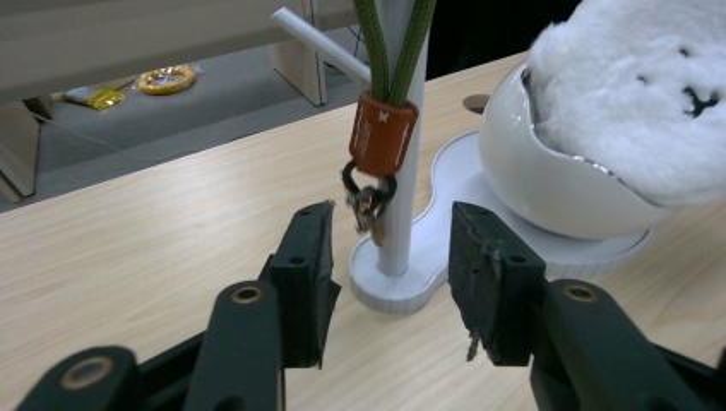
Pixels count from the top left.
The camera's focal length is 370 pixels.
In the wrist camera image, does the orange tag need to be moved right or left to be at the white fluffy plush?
right
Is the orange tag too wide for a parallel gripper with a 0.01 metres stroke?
yes
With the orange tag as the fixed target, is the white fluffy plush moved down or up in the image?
down
